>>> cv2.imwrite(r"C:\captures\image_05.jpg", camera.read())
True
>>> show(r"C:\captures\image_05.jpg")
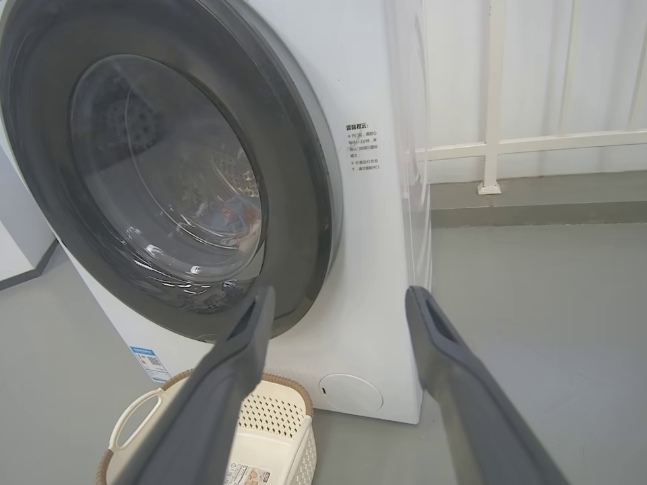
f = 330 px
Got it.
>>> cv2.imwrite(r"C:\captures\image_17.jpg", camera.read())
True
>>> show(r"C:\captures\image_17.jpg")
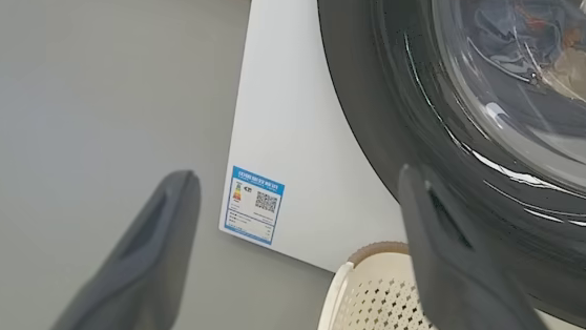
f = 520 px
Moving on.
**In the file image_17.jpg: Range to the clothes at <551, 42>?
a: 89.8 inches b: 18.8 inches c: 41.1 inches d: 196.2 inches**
b

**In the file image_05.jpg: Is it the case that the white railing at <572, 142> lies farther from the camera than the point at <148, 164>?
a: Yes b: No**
a

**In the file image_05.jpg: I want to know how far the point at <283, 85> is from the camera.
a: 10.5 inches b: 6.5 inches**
a

